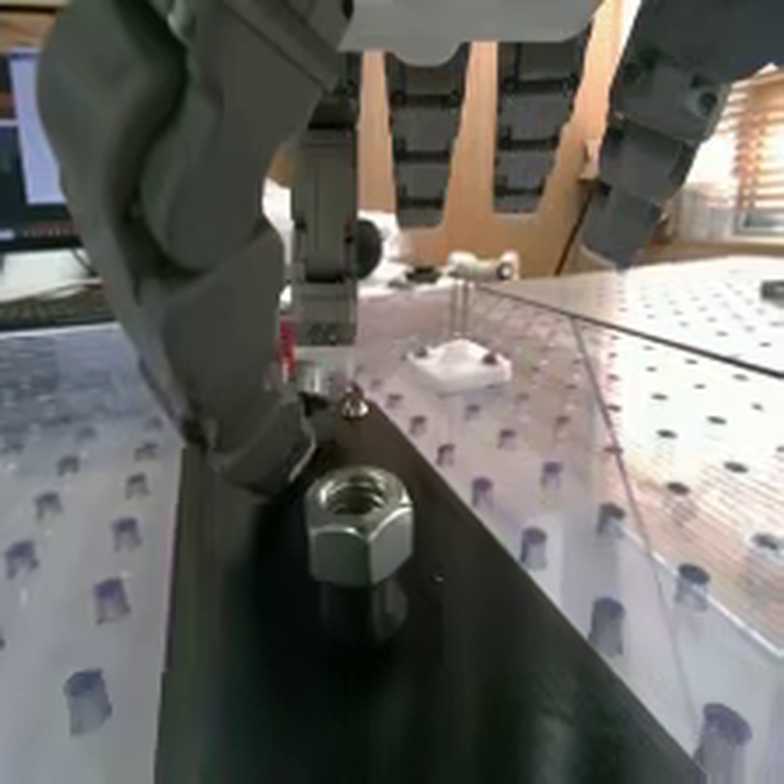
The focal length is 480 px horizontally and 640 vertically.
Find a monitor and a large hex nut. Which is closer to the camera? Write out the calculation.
Monitor: at (33, 211), depth ~ 87.5 cm
Large hex nut: at (362, 519), depth ~ 7.9 cm
Comparison: 7.9 < 87.5
Answer: large hex nut
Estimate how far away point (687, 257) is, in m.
2.56
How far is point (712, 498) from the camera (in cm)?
13.2
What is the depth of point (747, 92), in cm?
240.1
